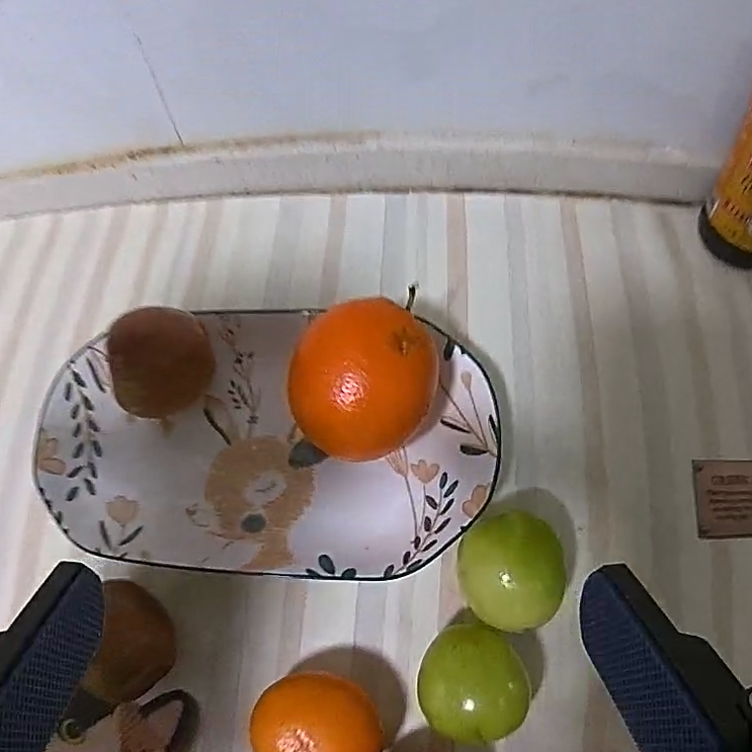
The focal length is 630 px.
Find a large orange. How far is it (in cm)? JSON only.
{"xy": [362, 380], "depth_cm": 30.1}
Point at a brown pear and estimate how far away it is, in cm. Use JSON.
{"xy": [160, 362], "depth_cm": 33.5}
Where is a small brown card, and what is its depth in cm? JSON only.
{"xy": [745, 499], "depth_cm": 32.0}
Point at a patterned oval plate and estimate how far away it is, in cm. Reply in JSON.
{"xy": [163, 519], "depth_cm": 35.1}
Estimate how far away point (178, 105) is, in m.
0.396
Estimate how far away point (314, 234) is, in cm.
43.6
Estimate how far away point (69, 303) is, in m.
0.439
